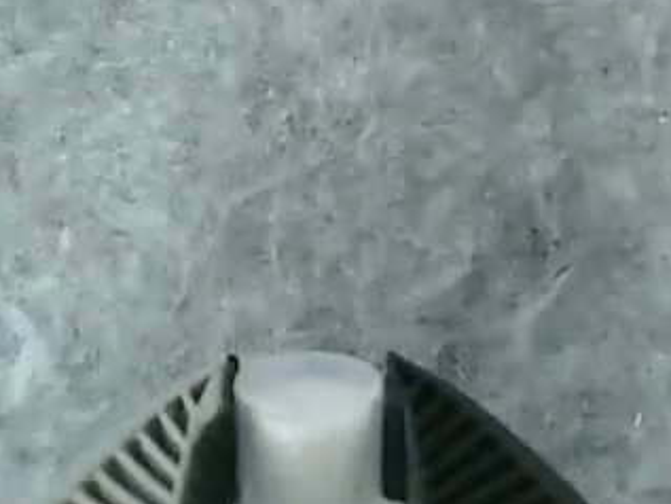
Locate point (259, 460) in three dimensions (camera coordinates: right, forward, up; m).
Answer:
(-0.010, 0.123, -0.027)

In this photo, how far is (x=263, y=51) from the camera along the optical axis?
0.661ft

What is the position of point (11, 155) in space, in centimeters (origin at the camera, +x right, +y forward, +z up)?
(-6.6, 19.8, 1.9)

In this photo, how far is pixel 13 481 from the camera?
18.1 centimetres

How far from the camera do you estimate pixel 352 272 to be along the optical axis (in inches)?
7.44

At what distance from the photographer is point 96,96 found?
7.88 inches

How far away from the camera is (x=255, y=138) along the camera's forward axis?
197mm

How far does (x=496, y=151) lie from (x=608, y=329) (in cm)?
4.2

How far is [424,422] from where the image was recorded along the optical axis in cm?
12.1

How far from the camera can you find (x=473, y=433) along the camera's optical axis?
0.384 feet

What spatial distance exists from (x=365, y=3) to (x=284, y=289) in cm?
6.4

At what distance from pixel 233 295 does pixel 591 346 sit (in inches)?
2.79

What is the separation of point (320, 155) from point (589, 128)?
5.5 centimetres

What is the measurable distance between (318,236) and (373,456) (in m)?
0.072

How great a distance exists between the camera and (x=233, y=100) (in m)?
0.199

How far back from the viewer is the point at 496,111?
19.7 cm

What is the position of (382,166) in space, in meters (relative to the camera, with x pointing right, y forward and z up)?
(0.010, 0.194, 0.017)
